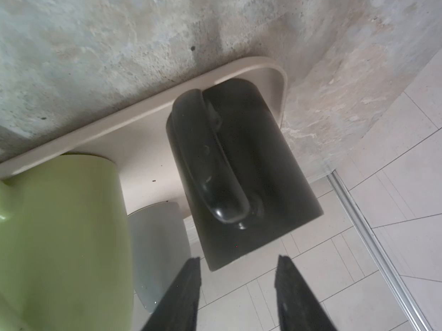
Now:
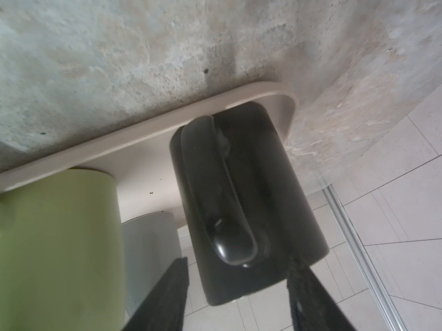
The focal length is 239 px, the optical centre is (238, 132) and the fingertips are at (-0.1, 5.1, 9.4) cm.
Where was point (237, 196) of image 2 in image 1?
[228, 162]
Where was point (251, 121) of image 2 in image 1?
[241, 96]
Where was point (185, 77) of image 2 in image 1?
[173, 55]
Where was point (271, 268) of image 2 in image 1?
[265, 230]
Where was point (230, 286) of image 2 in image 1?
[229, 250]
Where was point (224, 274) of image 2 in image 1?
[223, 241]
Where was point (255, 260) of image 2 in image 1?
[249, 220]
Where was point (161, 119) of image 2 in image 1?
[153, 99]
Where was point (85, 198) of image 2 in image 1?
[89, 182]
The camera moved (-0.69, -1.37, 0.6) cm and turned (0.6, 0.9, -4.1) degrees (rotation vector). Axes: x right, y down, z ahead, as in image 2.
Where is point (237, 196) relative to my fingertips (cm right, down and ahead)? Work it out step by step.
Match in image 1: (228, 162)
Lens distortion: small, but non-square pixels can throw off triangulation
Depth by eye ~ 9.5 cm
Right of the camera ~ -0.1 cm
Down from the camera ~ 2.4 cm
From the fingertips = (right, down, depth) - fingertips = (-0.1, 2.4, 9.5) - (-0.1, 5.1, 9.4) = (0.0, -2.7, 0.1) cm
Is that point where the fingertips would close? no
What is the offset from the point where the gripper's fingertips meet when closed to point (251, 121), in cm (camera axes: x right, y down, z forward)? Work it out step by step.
Match in image 1: (241, 96)
Lens distortion: small
With the camera's turn undone = (241, 96) rotated by (-0.6, -0.9, 4.1) degrees = (240, 99)
Disparity in y = 99 - 121 = -22 px
Pixels from centre = 99 - 132 = -33 px
Depth = (focal length * move down - pixels from centre * move ahead) / disparity = (239 * (-1.37) - (-33) * 0.6) / (-22) = (-327.43 - (-19.8)) / (-22) = -307.63 / (-22) = 14.0 cm
Right of the camera = (x - centre x) * depth / focal length = (251 - 238) * 14.0 / 239 = 0.8 cm
Down from the camera = (y - centre y) * depth / focal length = (121 - 132) * 14.0 / 239 = -0.6 cm
From the fingertips = (right, down, depth) - fingertips = (0.8, -0.6, 14.0) - (-0.1, 5.1, 9.4) = (0.9, -5.7, 4.6) cm
Is that point where the fingertips would close? no
